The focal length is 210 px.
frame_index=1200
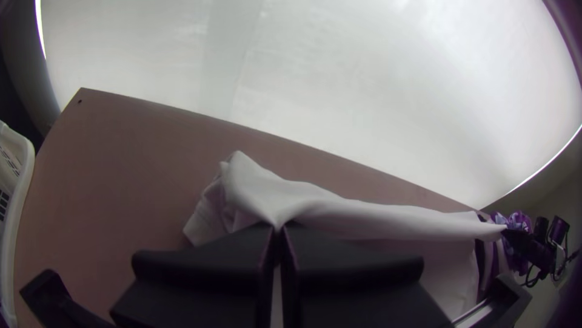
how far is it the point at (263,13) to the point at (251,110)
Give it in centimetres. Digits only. 18.3
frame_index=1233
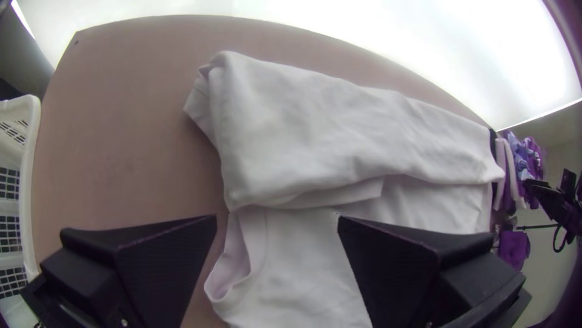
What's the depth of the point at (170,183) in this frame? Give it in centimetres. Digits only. 16.6
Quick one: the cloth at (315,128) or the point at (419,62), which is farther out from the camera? point at (419,62)
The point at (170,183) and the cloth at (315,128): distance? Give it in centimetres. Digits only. 13.1
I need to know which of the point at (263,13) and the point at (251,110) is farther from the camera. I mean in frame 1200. point at (251,110)
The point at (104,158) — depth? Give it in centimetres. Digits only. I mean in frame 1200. 17.0
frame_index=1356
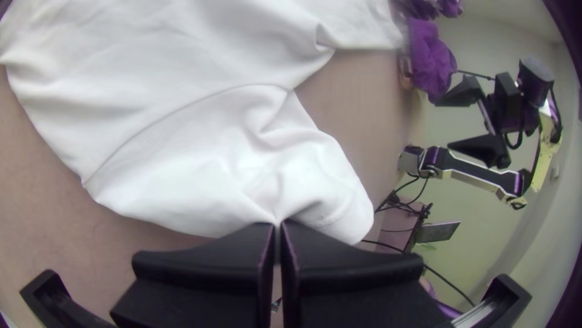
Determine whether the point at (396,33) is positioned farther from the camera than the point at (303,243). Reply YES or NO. YES.
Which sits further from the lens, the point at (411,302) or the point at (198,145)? point at (198,145)
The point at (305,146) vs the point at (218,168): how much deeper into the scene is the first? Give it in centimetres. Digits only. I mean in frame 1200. 5.6
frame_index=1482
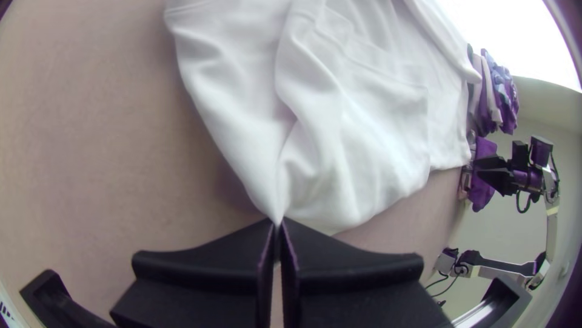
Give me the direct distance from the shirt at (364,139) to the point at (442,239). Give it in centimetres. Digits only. 51.6
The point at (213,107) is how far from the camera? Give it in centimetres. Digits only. 10.7
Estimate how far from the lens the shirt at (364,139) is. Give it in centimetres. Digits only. 15.3
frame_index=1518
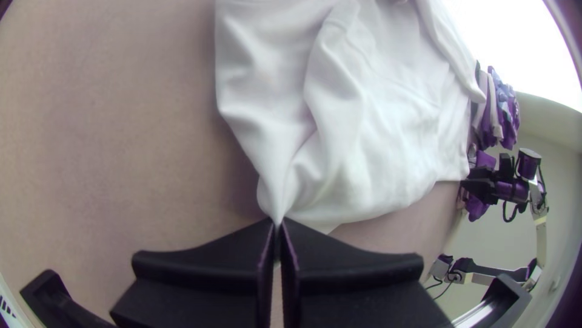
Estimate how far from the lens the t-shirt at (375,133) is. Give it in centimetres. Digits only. 16.2
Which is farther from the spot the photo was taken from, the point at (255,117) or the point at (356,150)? point at (356,150)
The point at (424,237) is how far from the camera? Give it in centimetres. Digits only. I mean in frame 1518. 32.3
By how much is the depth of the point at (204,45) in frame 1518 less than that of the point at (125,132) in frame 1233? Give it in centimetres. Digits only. 6.2
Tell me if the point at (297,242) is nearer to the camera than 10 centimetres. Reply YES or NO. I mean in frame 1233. NO.
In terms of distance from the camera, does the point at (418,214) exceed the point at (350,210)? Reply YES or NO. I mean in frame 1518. YES.
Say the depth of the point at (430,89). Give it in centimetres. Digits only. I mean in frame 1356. 34.6
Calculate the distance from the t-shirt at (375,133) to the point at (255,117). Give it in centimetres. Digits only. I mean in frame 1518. 10.9
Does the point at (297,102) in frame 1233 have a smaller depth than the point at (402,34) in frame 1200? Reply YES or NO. YES.
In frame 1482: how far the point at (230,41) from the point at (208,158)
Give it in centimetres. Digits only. 7.4
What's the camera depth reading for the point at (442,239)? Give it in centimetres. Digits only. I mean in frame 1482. 41.4
